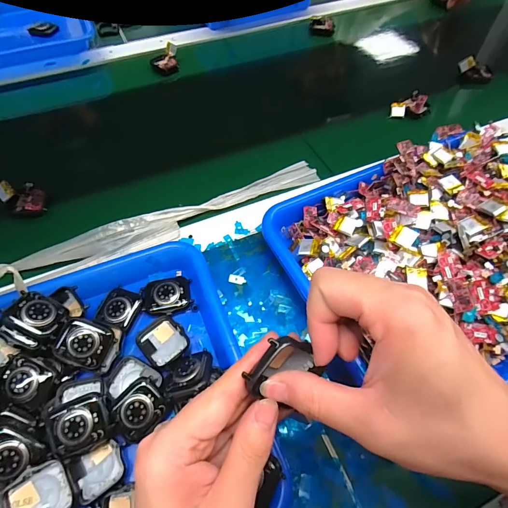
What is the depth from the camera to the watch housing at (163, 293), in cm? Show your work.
Edges: (141, 295), (190, 295)
True size parallel to the image plane ≈ 4.8 cm
Size in pixels = 190 - 141 = 49 px
Focal length ≈ 340 px
Distance = focal length × true size / size in pixels = 340 × 4.8 / 49 = 33.3 cm
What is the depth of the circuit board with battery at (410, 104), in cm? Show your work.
Edges: (390, 105), (429, 105)
True size parallel to the image plane ≈ 5.9 cm
Size in pixels = 429 - 390 = 39 px
Distance = focal length × true size / size in pixels = 340 × 5.9 / 39 = 51.4 cm
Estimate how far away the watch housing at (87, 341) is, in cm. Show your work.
Edges: (60, 334), (107, 354)
True size parallel to the image plane ≈ 4.5 cm
Size in pixels = √((107 - 60)² + (354 - 334)²) = 51 px
Distance = focal length × true size / size in pixels = 340 × 4.5 / 51 = 30.0 cm
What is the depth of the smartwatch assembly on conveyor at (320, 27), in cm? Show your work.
Edges: (308, 27), (335, 27)
True size parallel to the image plane ≈ 5.1 cm
Size in pixels = 335 - 308 = 27 px
Distance = focal length × true size / size in pixels = 340 × 5.1 / 27 = 64.2 cm
